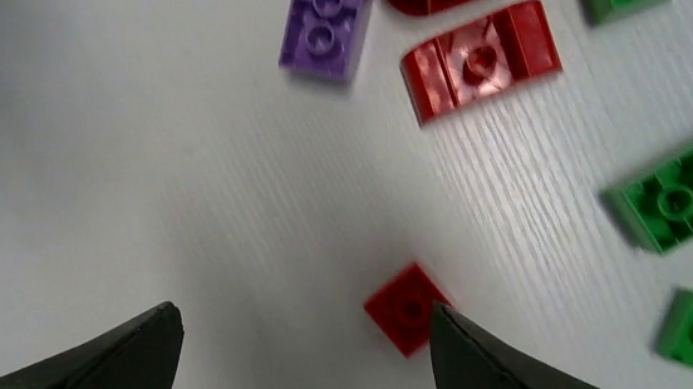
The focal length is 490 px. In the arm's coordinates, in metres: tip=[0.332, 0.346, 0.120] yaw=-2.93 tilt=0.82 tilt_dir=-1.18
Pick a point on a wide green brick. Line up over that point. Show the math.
Wide green brick: at (674, 202)
Where the gripper would land: (351, 276)
Gap right in the picture: about 0.136 m
Gap up in the picture: about 0.036 m
Picture right, in the arm's axes = (cos(yaw), sin(yaw)) = (cos(-2.93), sin(-2.93)) = (-0.978, -0.210)
Picture up, in the arm's axes = (-sin(yaw), cos(yaw)) = (0.210, -0.978)
Move = gap right * picture right + gap up * picture up = 0.136 * (-0.978, -0.210) + 0.036 * (0.210, -0.978) = (-0.125, -0.064) m
Target = tip + move = (0.332, 0.346) + (-0.125, -0.064) = (0.207, 0.282) m
Distance to move = sqrt((-0.125)^2 + (-0.064)^2) = 0.140 m
Already lined up (within 0.02 m)? 0.140 >= 0.02, so no
